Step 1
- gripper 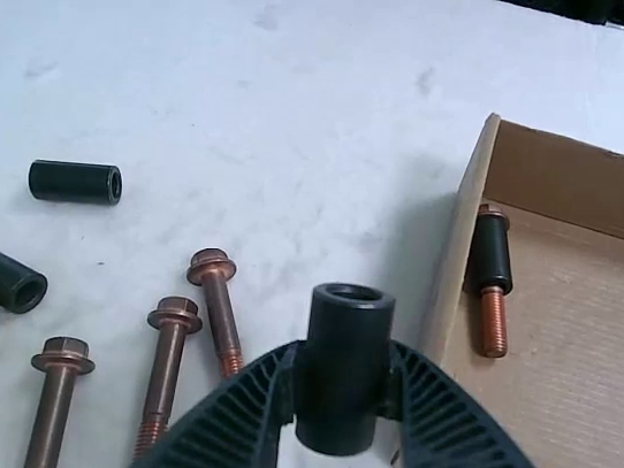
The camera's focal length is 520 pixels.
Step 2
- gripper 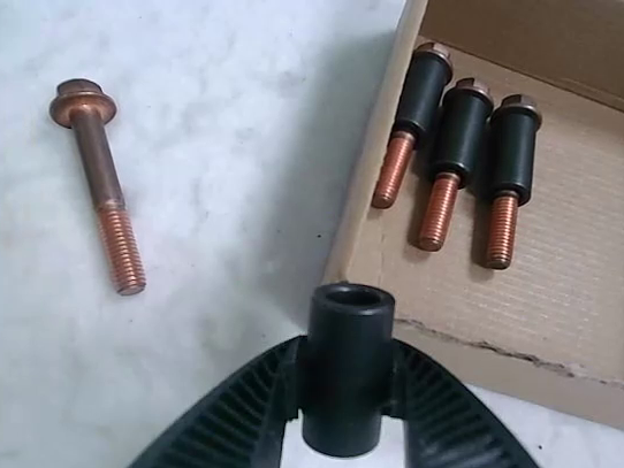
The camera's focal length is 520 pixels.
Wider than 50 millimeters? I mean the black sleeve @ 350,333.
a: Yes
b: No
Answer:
b: No
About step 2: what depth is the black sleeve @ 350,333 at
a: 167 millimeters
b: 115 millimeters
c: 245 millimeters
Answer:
b: 115 millimeters
